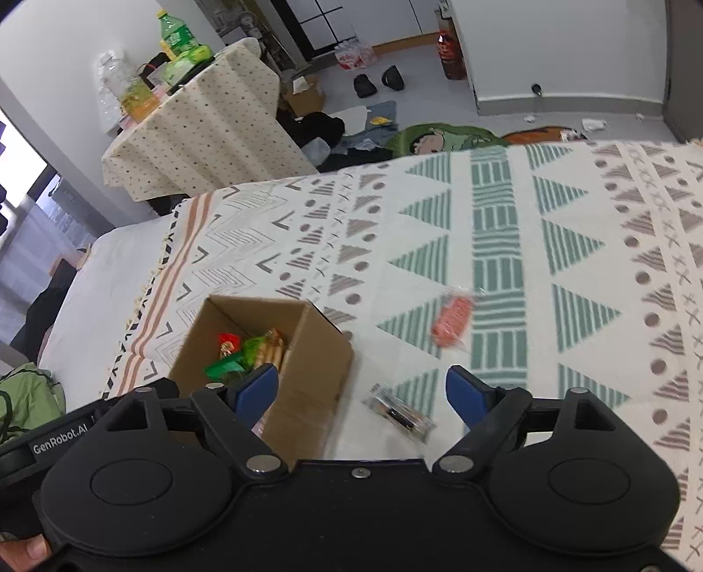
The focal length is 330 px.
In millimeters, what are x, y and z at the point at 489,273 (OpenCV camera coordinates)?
(137, -17, 331)

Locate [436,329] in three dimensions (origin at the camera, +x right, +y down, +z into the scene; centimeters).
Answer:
(7.3, 3.8, 30.9)

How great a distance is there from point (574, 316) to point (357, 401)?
9.01 inches

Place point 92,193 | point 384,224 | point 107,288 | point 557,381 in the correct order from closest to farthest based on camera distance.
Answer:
point 557,381 → point 384,224 → point 107,288 → point 92,193

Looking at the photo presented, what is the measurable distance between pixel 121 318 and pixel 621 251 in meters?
0.903

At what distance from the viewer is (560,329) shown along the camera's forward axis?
0.874 ft

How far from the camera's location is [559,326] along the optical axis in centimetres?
26.8

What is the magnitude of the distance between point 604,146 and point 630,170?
61 mm

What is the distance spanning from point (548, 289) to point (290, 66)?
326.3 centimetres

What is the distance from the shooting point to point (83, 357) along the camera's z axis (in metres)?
0.613

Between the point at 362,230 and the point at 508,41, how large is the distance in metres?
1.138

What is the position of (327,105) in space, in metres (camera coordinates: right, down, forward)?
(-0.214, -1.149, 1.815)

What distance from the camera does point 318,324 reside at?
0.904 ft

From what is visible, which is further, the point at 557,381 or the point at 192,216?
the point at 192,216

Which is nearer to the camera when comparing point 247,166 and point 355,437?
point 355,437

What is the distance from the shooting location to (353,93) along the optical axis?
1.779 m

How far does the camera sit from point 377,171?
1.614ft

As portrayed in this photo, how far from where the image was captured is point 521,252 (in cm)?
32.6

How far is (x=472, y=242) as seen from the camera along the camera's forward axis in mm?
360

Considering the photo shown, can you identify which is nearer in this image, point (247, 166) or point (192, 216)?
point (192, 216)

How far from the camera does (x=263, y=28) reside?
218.8cm

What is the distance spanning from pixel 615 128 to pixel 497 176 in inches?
43.96

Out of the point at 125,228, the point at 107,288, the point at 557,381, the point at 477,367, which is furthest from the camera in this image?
the point at 125,228
